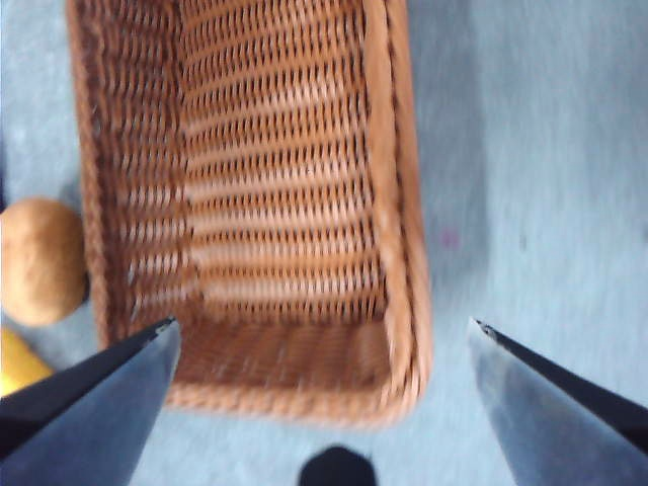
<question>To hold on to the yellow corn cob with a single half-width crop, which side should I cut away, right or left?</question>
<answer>right</answer>
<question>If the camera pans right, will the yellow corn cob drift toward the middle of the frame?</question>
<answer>no</answer>
